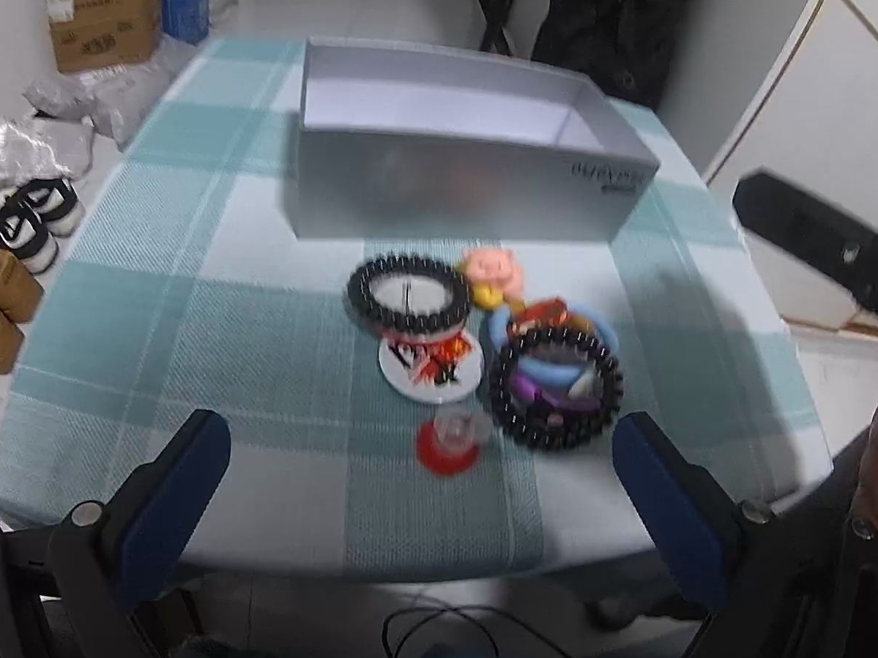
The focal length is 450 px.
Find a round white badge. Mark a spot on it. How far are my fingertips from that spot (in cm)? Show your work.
Where the fingertips would meet: pixel (417, 408), depth ≈ 13.1 cm
Round white badge: pixel (441, 372), depth ≈ 17.5 cm
Forward = object depth - fingertip depth = 17.5 - 13.1 = 4.4 cm
Right of the fingertips ≈ 0.9 cm
Down from the fingertips ≈ -0.3 cm
Straight-line distance = √(forward² + right² + down²) = √(4.4² + 0.9² + (-0.3)²) = 4.5 cm
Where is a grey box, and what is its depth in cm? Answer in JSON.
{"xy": [413, 140], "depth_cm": 17.8}
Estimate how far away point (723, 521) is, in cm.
5.9
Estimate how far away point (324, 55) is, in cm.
22.9
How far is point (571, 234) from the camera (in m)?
0.243
